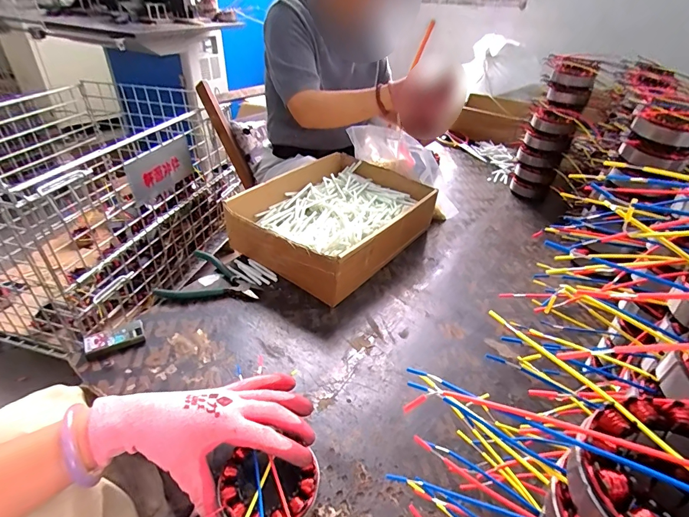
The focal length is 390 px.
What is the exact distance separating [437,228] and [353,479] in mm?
519

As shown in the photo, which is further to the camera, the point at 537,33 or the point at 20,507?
the point at 537,33

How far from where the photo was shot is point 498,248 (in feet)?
2.375

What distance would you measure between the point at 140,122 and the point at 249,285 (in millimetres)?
1233

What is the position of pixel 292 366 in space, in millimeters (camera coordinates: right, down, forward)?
(-65, 136, 483)

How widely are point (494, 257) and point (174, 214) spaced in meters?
0.909

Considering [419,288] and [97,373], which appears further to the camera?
[419,288]

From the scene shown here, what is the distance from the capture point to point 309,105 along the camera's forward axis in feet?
2.890

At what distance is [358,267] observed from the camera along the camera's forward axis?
1.881ft

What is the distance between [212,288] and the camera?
0.583 metres

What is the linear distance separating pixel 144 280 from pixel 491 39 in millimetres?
1437

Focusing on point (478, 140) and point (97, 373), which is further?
point (478, 140)

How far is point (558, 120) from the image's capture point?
79.9 centimetres

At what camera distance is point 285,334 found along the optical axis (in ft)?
1.708

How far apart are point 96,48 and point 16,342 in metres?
1.329

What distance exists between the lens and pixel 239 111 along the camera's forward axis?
1.697 m

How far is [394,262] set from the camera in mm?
672

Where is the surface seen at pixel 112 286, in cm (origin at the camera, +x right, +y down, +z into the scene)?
(-60.9, 7.4, 101.2)

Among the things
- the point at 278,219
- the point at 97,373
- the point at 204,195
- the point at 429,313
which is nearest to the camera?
the point at 97,373

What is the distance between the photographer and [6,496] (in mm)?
300

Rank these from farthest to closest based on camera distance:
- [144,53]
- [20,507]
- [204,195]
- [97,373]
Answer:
[144,53]
[204,195]
[97,373]
[20,507]

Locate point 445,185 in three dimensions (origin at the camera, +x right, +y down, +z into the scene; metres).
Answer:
(0.242, -0.177, 0.927)

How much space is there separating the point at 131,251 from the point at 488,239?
936mm
